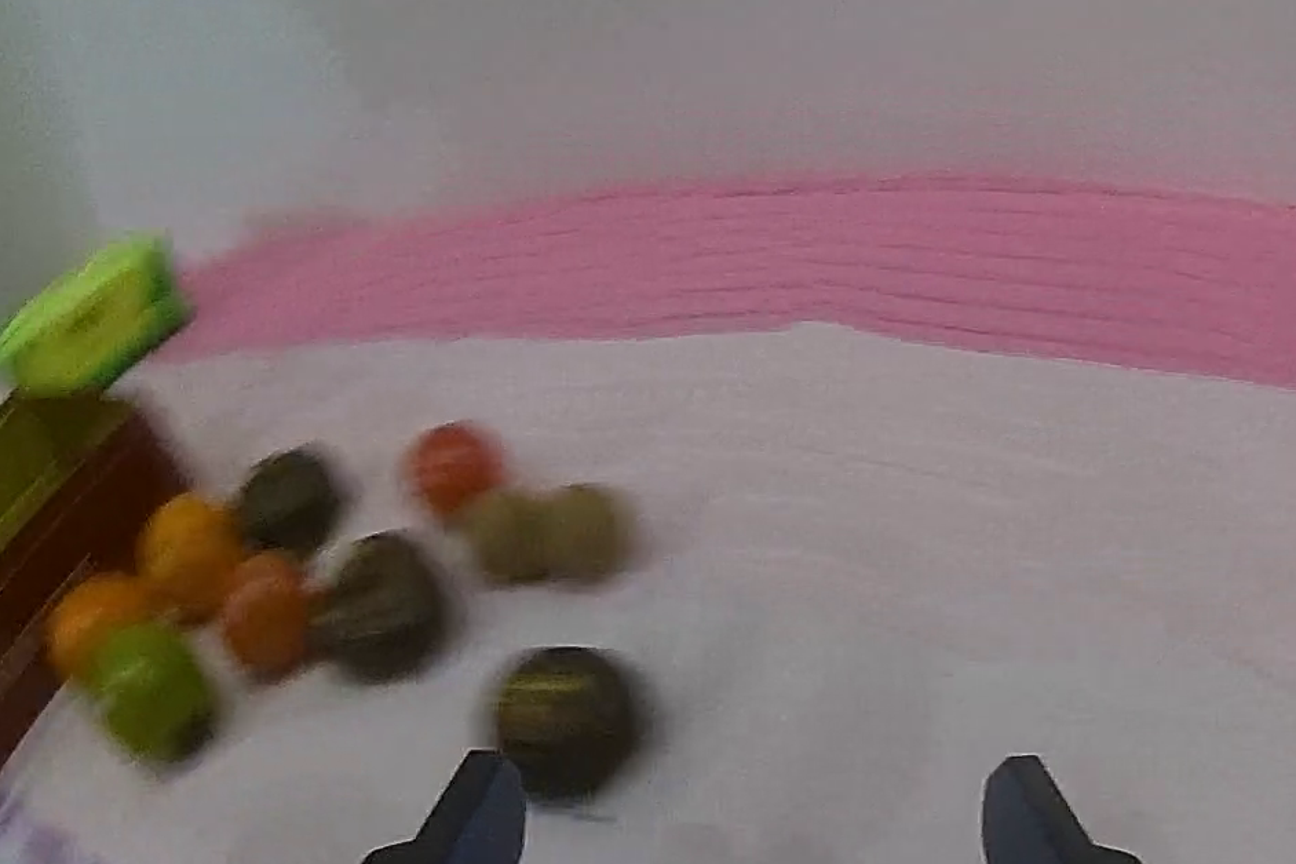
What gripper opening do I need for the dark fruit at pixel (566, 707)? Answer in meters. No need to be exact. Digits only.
0.03
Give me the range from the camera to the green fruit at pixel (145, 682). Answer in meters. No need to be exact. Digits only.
0.18
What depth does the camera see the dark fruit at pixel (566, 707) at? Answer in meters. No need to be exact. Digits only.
0.17
